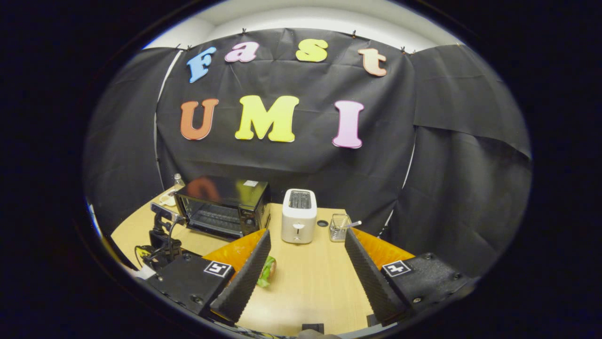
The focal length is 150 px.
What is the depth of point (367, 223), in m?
0.893
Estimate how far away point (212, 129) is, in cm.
76.2
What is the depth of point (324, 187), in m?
0.831
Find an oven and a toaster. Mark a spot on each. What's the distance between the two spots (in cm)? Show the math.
Oven: pixel (221, 205), depth ≈ 40.3 cm
Toaster: pixel (297, 213), depth ≈ 46.1 cm
Gap across the image ≈ 23.4 cm
Depth gap = 46.1 − 40.3 = 5.8 cm
Total distance = √(gap across the image² + depth gap²) = √(23.4² + 5.8²) = 24.1 cm
